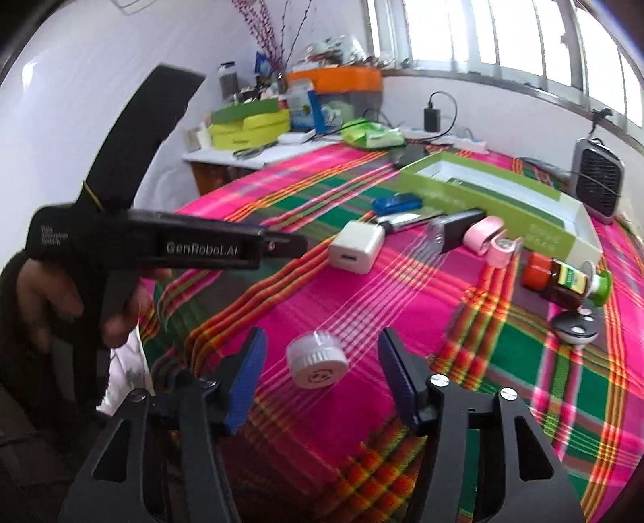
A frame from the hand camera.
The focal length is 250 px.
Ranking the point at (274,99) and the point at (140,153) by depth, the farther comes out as the point at (274,99).
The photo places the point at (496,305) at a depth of 14 centimetres.
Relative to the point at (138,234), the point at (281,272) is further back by 11 centimetres.
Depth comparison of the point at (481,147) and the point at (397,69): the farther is the point at (397,69).
